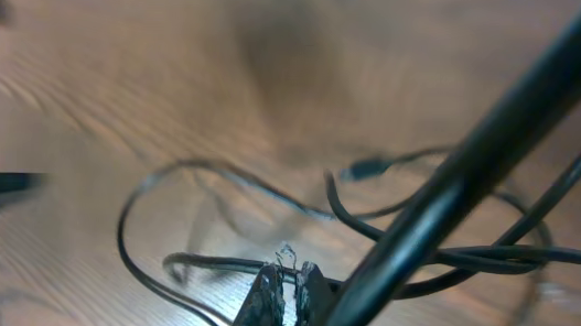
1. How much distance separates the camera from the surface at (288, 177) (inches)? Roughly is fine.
about 13 in
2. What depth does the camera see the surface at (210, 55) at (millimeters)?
about 387 mm
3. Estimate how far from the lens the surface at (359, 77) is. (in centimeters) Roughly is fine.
about 34 cm
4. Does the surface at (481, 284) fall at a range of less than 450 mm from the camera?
yes
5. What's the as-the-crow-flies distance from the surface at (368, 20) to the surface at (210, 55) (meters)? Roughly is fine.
about 0.17 m
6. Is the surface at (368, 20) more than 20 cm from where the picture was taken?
yes
